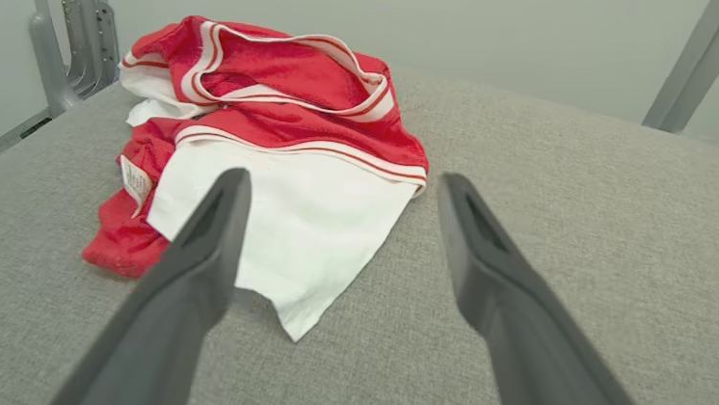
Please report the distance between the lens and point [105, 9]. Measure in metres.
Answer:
roughly 0.692 m
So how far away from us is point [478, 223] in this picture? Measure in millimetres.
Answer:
roughly 95 mm
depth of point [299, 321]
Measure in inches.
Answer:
roughly 8.4 in
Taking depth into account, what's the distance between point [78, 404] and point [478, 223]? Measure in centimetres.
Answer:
roughly 7.3 cm
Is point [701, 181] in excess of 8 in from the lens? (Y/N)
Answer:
Y
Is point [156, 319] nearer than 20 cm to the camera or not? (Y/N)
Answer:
Y
